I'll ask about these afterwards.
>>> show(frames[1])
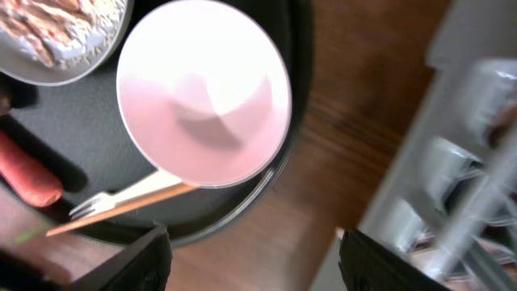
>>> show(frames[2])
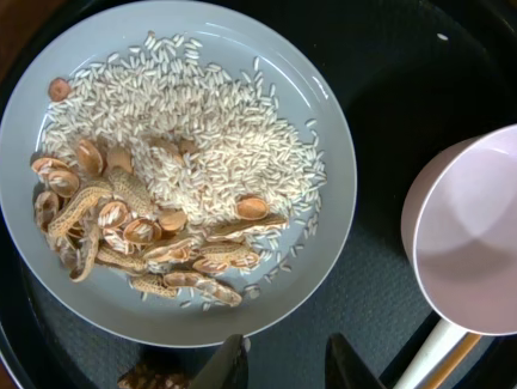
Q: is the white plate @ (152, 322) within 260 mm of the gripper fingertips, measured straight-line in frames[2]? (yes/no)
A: yes
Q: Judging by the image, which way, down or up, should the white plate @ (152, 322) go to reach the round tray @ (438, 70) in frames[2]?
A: up
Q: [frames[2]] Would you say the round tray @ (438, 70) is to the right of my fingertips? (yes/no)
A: yes
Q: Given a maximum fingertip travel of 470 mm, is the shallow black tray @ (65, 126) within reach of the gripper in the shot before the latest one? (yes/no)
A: yes
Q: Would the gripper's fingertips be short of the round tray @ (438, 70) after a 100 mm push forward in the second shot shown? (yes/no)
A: yes
